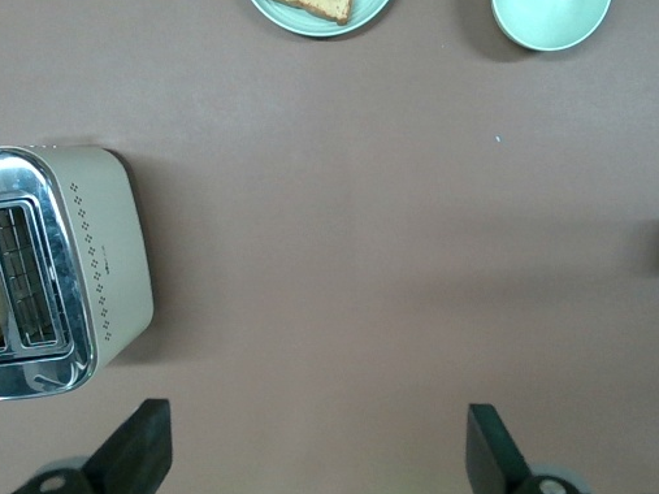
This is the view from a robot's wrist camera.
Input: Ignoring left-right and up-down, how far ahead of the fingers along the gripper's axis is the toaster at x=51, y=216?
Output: ~12.4 inches
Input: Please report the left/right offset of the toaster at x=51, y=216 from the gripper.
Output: Left 10.8 inches
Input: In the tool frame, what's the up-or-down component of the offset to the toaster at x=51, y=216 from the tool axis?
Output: Up 2.3 inches
